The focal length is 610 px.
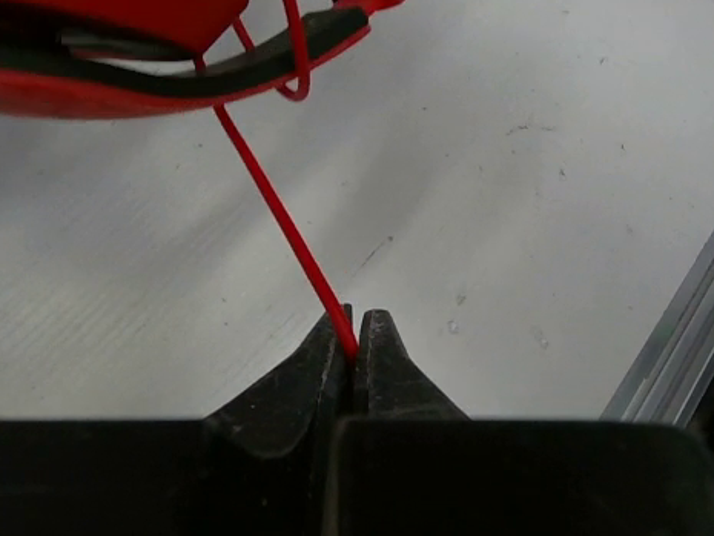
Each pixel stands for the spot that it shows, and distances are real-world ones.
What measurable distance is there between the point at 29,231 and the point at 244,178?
0.090 m

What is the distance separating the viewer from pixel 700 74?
39.0cm

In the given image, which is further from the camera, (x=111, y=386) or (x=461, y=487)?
(x=111, y=386)

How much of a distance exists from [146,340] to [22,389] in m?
0.048

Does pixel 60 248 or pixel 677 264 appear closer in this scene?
pixel 60 248

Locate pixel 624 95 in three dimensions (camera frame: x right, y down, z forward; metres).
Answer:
(0.166, -0.107, 0.364)

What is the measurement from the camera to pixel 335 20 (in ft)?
0.504

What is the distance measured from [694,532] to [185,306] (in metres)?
0.249

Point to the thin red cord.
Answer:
[278,211]

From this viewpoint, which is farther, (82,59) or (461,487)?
(82,59)

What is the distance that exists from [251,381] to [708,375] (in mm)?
278

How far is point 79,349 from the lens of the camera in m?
0.247

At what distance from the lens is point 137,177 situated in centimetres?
26.2

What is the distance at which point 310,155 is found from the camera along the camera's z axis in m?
0.290

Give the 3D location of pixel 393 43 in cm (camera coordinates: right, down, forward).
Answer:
(1.9, -11.8, 31.3)

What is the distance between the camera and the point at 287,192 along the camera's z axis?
284 millimetres

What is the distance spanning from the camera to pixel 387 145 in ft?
0.999

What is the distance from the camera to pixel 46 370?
24.2 centimetres
